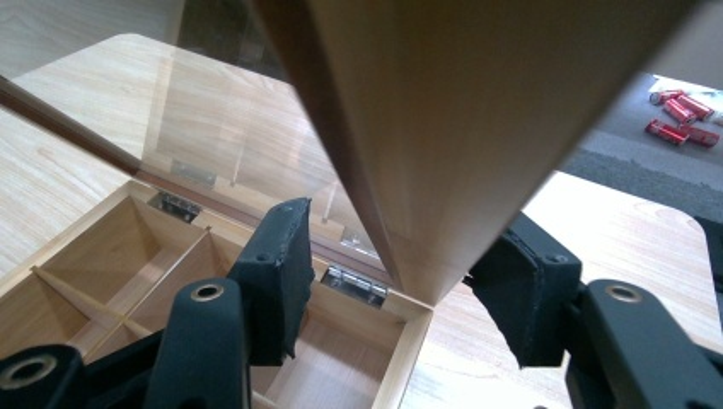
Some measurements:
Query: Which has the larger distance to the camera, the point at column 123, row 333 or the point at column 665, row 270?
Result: From the camera's viewpoint, the farther of the point at column 123, row 333 and the point at column 665, row 270 is the point at column 665, row 270.
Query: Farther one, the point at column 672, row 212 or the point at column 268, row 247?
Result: Between the point at column 672, row 212 and the point at column 268, row 247, the greater distance from the camera belongs to the point at column 672, row 212.
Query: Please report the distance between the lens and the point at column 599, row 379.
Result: The depth of the point at column 599, row 379 is 6.5 cm.
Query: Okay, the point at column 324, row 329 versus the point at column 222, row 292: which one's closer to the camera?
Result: Depth-wise, of the point at column 324, row 329 and the point at column 222, row 292, the nearer is the point at column 222, row 292.
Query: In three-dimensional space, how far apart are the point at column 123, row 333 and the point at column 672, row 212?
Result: A straight line from the point at column 123, row 333 to the point at column 672, row 212 would be 47.6 cm long.
